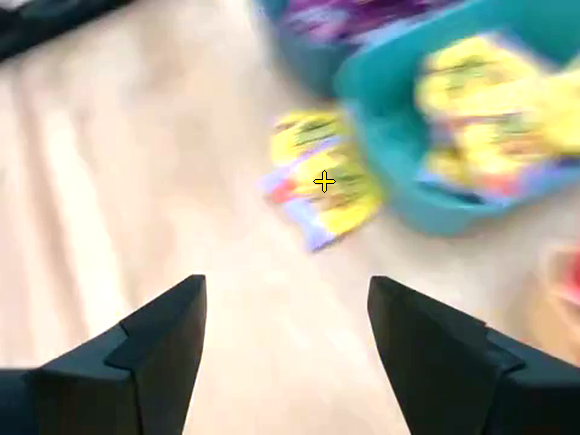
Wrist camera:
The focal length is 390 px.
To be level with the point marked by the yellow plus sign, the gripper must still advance 22.2 centimetres.
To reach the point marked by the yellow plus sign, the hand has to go right.
